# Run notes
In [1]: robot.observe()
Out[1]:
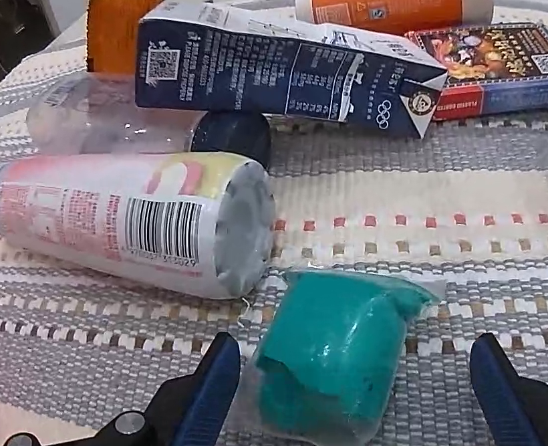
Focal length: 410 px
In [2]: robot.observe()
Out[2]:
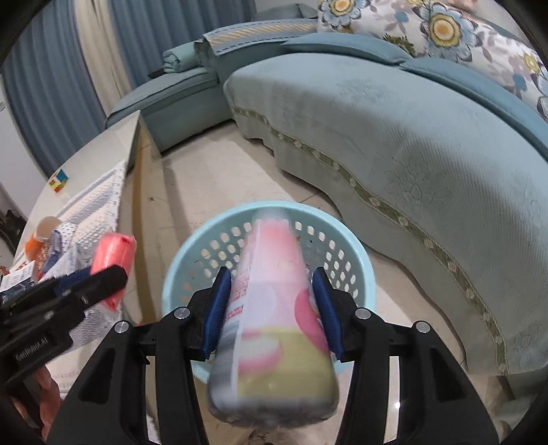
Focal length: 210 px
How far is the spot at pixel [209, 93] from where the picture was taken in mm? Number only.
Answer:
1038
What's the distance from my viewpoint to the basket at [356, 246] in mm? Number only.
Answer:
258
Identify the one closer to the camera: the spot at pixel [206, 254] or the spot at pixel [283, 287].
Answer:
spot at pixel [283, 287]
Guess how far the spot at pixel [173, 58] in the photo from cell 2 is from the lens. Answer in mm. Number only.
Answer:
991
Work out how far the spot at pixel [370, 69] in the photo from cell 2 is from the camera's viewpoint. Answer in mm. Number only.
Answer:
475
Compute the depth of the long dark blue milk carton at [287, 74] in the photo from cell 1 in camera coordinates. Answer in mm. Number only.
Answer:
163
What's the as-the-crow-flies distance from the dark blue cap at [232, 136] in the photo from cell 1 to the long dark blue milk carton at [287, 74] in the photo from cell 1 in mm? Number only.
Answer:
34
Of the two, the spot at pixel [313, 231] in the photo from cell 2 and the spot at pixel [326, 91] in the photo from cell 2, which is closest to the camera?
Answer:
spot at pixel [313, 231] in the photo from cell 2
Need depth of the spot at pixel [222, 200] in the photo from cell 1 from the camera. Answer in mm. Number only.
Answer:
123
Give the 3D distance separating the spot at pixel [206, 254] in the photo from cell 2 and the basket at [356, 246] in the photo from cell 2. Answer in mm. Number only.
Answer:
223
